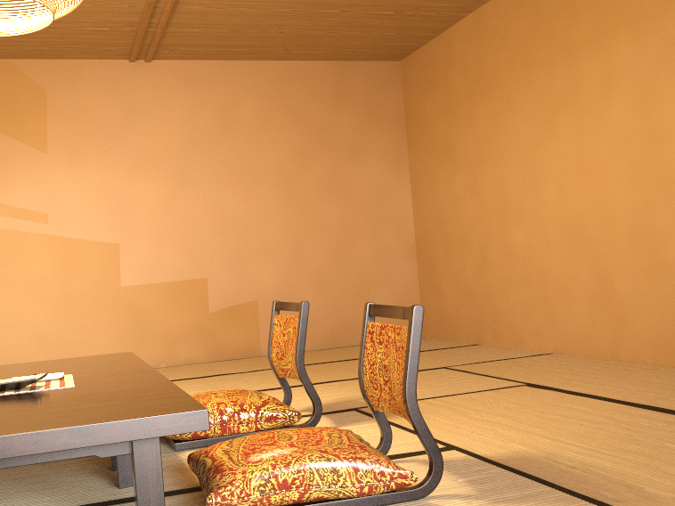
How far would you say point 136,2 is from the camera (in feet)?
16.7

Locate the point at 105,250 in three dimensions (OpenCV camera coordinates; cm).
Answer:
(-184, -2, 621)

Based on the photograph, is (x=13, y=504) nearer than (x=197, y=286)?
Yes

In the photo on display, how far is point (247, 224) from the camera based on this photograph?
6.62m

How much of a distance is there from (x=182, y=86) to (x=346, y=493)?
497cm

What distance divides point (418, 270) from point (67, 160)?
3.13 m

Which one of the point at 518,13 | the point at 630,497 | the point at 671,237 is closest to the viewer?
the point at 630,497

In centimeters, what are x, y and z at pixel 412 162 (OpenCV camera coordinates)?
(67, -80, 708)

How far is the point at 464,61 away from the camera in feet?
20.1

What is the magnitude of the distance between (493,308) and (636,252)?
62.9 inches

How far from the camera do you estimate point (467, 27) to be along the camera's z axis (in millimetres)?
6036

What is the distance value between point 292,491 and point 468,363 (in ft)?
10.3

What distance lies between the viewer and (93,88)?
624 cm

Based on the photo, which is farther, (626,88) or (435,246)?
(435,246)

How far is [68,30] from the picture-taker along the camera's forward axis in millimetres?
5516

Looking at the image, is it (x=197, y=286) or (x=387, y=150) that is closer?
(x=197, y=286)

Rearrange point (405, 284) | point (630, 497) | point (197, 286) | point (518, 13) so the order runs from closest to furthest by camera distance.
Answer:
point (630, 497) < point (518, 13) < point (197, 286) < point (405, 284)

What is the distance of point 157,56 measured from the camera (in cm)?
634

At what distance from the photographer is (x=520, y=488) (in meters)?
2.26

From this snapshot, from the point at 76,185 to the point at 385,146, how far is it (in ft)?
8.80

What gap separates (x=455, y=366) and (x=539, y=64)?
80.2 inches

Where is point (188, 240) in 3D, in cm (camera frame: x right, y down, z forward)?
(-122, -10, 644)

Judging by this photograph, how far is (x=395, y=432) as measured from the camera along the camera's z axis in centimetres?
315
